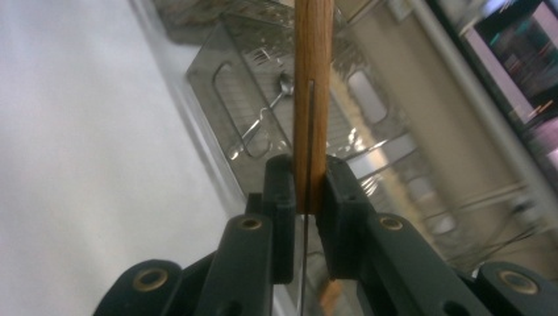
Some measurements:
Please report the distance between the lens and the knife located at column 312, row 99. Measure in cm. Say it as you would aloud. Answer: eight centimetres
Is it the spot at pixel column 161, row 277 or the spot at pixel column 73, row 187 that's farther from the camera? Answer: the spot at pixel column 73, row 187
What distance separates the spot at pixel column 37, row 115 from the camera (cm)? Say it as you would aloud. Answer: nineteen centimetres
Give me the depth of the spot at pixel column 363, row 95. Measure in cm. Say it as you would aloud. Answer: forty-four centimetres
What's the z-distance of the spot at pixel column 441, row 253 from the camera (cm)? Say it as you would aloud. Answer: forty centimetres
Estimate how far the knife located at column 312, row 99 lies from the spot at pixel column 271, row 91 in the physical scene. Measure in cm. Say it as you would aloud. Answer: twenty-eight centimetres
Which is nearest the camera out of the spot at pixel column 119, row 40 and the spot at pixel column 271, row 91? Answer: the spot at pixel column 119, row 40
